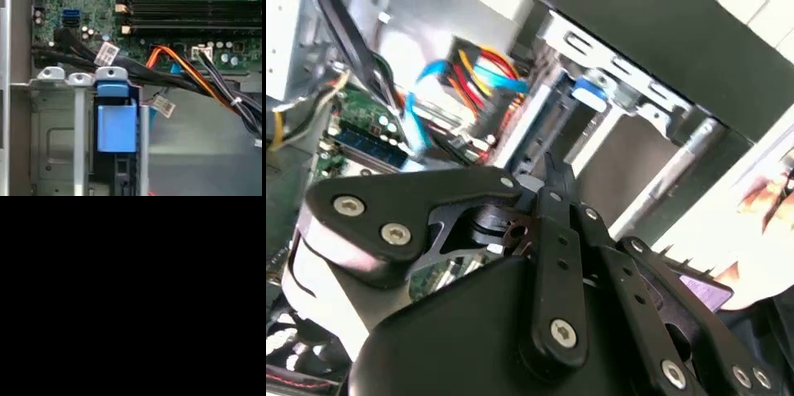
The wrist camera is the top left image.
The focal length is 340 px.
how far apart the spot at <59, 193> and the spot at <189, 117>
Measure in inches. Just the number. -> 6.0
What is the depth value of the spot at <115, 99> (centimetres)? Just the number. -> 19.4
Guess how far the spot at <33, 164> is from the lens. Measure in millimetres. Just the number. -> 338
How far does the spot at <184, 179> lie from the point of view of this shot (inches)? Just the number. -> 13.9
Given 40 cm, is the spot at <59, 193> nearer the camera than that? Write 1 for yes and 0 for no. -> 1
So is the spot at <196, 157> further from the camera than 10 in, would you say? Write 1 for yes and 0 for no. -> 1
